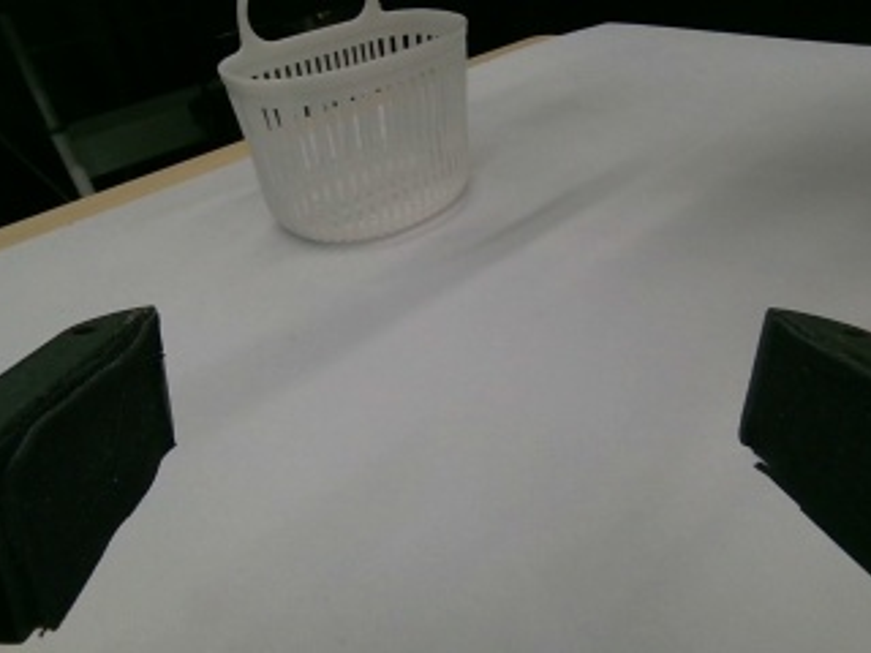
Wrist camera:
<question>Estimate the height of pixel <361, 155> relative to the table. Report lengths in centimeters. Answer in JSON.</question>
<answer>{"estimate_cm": 5.2}</answer>
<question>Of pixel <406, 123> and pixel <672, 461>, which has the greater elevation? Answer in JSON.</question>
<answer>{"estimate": "pixel <406, 123>"}</answer>
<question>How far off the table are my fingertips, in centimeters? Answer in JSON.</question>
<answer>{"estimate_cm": 9.5}</answer>
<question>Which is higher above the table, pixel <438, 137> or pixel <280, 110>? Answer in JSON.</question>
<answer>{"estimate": "pixel <280, 110>"}</answer>
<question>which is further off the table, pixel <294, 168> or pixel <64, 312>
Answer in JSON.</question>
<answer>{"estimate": "pixel <294, 168>"}</answer>
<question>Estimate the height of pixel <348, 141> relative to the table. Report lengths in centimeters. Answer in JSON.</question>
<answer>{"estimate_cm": 6.0}</answer>
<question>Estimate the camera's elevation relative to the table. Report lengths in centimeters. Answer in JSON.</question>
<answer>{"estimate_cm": 16.5}</answer>
